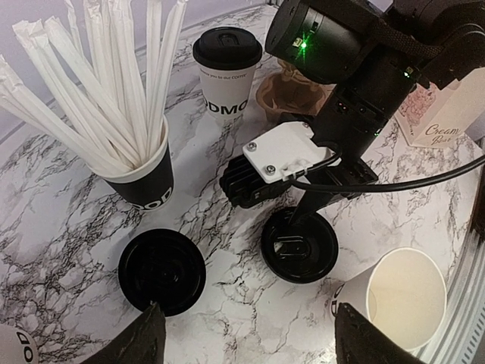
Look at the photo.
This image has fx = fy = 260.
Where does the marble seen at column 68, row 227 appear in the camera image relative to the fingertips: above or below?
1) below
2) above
2
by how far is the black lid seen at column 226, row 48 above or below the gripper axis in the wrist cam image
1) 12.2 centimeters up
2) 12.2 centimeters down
1
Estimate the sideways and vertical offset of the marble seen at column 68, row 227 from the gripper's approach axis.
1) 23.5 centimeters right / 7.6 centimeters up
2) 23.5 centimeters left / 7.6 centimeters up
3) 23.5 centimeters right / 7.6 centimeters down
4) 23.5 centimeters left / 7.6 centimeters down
4
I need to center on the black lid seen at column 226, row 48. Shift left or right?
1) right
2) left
2
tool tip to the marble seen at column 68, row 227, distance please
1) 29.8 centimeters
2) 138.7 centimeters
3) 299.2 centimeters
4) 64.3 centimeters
1
